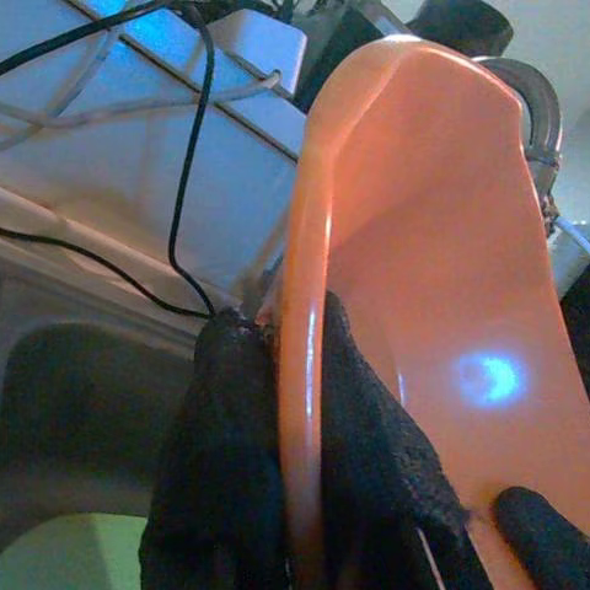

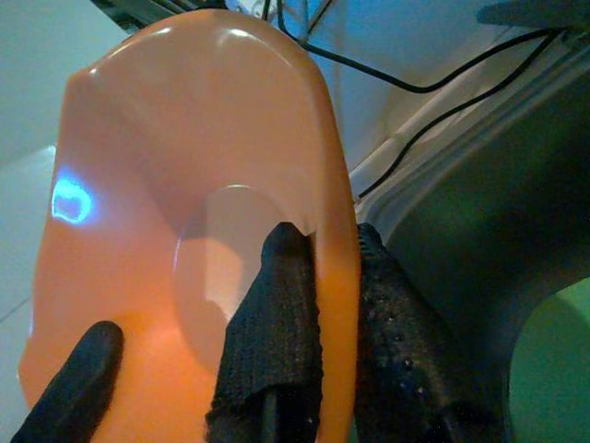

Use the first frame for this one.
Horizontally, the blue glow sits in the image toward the right.
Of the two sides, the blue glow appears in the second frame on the left.
